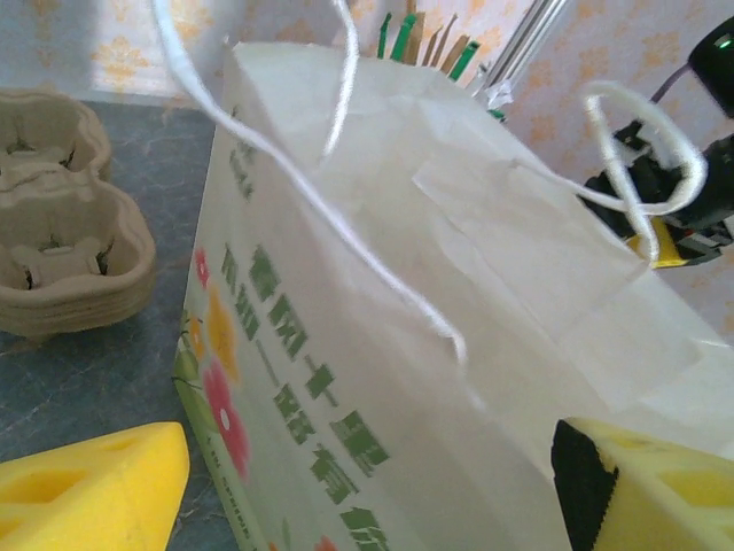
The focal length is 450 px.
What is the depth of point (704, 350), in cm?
16.3
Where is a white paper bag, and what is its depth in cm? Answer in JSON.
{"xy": [352, 436], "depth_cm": 13.7}
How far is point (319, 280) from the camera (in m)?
0.132
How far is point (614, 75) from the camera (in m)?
0.698
